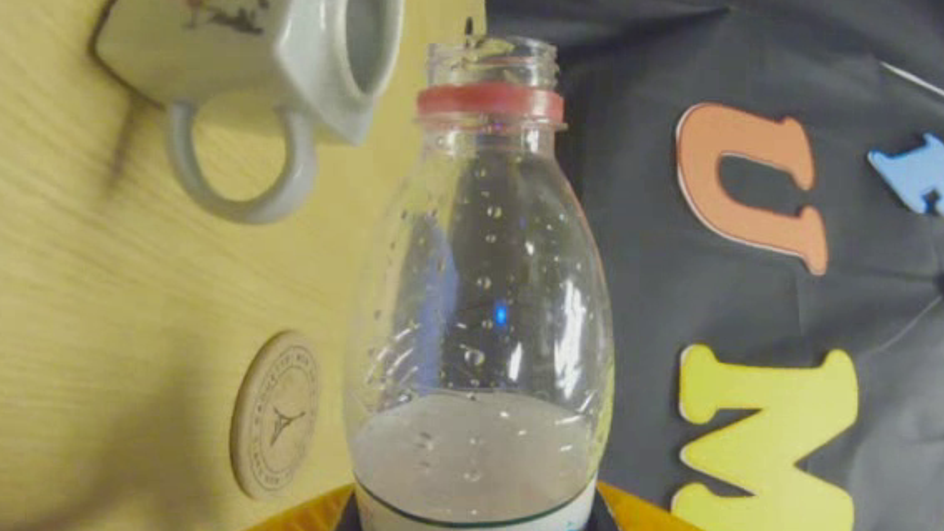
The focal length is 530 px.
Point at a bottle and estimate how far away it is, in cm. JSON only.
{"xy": [483, 315], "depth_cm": 9.7}
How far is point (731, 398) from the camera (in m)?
0.62
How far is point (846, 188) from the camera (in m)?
0.81
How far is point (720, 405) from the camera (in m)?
0.62
